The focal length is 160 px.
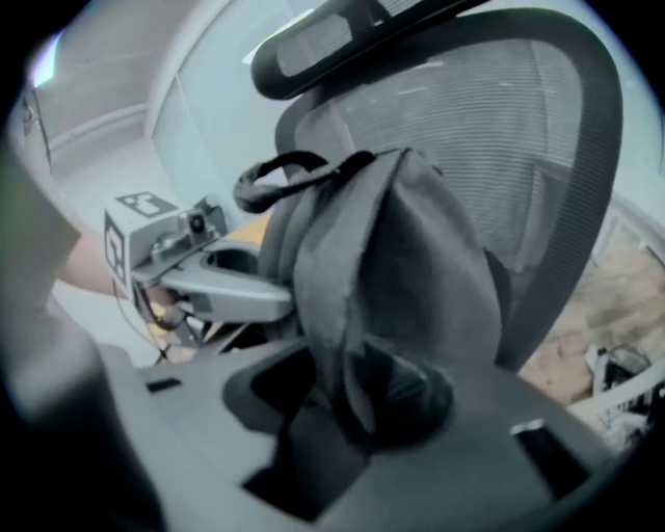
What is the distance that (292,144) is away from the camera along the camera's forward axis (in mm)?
283

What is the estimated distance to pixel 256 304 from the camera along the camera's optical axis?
0.08 meters

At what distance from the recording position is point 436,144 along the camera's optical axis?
13.6 cm

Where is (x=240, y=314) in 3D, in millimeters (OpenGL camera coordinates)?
(-54, -29, -79)

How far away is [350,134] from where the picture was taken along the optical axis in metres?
0.19

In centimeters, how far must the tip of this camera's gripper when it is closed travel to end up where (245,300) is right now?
6.0

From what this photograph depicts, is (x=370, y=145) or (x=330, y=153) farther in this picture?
(x=330, y=153)

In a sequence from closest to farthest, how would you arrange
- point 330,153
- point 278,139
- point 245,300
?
1. point 245,300
2. point 330,153
3. point 278,139

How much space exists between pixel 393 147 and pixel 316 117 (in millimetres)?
146

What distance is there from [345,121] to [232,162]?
3.739 feet

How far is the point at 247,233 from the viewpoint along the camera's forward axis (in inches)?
27.26

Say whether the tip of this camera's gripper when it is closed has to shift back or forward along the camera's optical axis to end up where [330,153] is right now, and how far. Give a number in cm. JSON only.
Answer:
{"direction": "forward", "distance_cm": 12.0}

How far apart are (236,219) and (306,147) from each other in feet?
4.27

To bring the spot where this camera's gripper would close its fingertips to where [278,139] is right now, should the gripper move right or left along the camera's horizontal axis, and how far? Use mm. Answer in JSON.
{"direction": "left", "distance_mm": 114}

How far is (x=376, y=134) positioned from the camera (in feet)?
0.57

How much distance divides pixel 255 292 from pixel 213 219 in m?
1.57

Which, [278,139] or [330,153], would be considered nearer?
[330,153]

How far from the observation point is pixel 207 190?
1127 mm

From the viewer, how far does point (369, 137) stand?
183 millimetres

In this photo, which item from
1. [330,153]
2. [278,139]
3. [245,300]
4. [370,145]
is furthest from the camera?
[278,139]

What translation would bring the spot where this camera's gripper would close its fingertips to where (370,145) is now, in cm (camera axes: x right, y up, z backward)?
(5.7, 21.8, -8.2)

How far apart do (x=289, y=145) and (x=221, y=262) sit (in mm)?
297

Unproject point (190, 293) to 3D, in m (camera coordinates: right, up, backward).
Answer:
(-0.087, -0.018, -0.074)

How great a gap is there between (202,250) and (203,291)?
0.199 ft

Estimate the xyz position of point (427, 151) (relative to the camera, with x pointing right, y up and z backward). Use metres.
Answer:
(0.110, 0.134, -0.147)

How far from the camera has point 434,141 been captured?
13.6 centimetres
